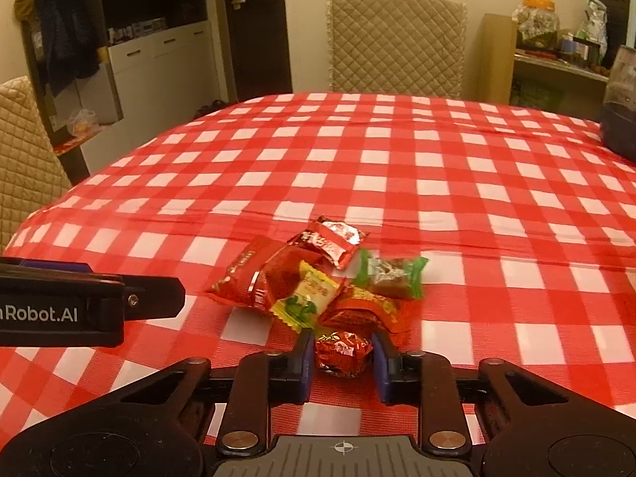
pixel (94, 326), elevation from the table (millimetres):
76
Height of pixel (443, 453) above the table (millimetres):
92
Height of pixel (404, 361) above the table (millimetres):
65
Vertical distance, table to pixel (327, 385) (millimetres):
0
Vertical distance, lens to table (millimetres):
156
